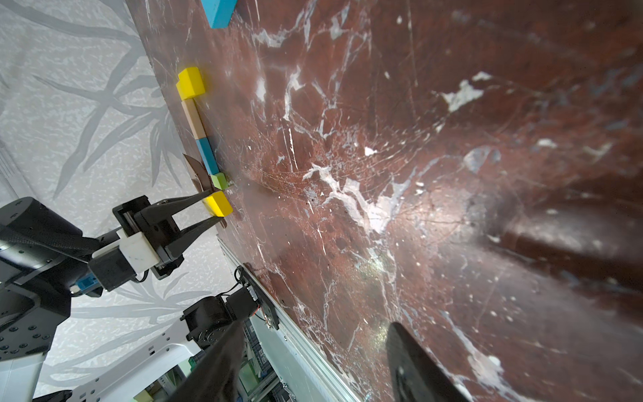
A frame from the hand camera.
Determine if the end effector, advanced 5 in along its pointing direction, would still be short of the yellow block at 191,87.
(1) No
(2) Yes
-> (2)
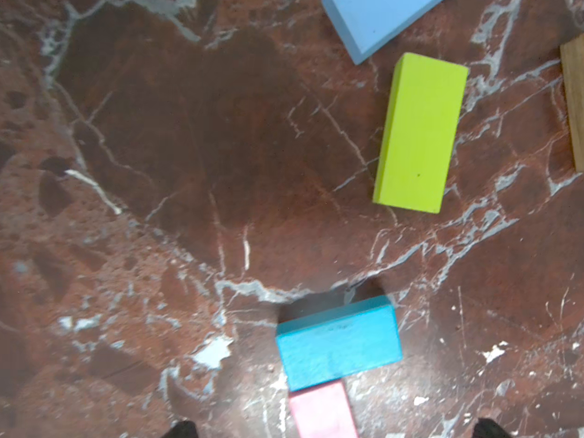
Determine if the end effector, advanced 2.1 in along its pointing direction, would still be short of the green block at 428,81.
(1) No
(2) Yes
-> (2)
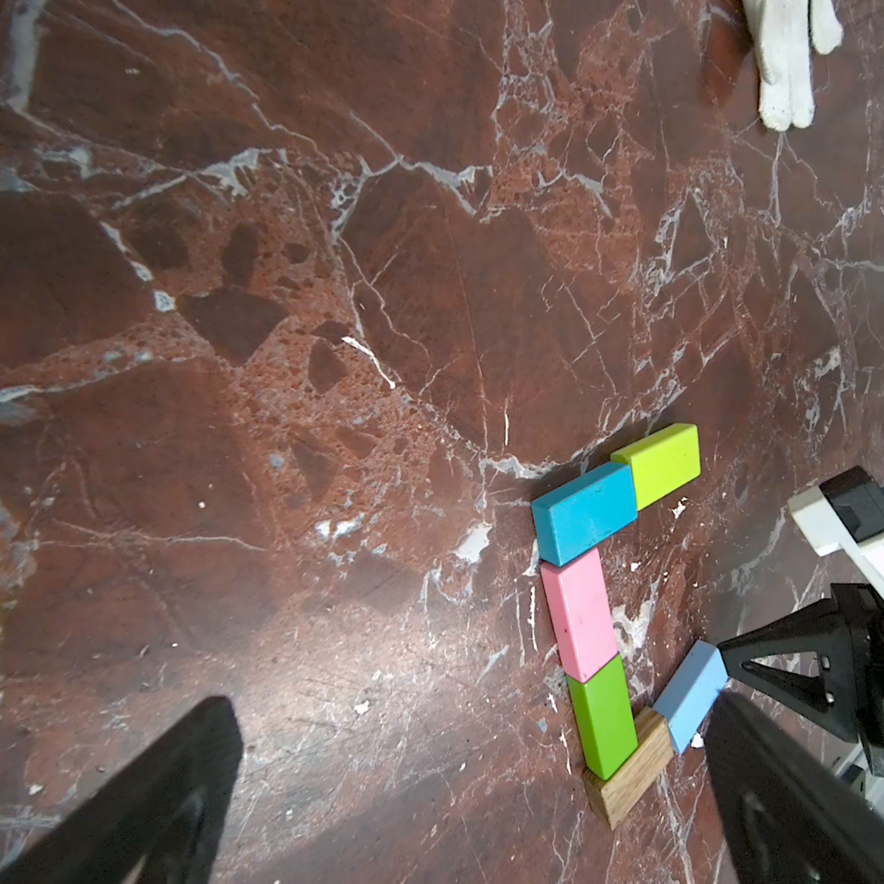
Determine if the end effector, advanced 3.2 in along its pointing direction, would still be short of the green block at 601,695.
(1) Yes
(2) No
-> (1)
